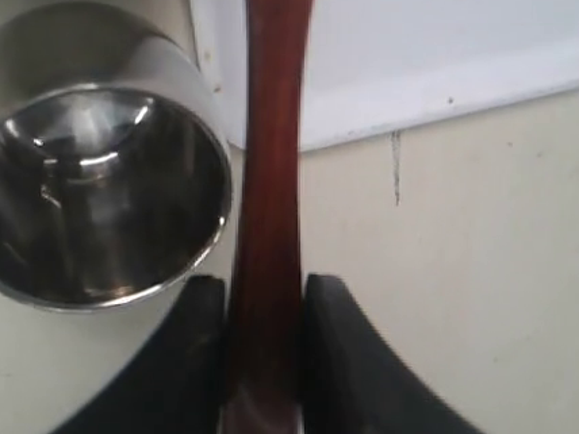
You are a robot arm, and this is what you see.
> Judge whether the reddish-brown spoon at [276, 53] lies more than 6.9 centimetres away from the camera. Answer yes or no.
yes
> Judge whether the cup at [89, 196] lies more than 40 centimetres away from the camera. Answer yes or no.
no
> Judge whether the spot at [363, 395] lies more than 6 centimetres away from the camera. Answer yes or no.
yes
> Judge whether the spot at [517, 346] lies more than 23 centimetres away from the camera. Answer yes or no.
yes
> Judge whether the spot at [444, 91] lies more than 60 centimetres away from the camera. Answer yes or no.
no
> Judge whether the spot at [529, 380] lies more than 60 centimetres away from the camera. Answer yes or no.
no
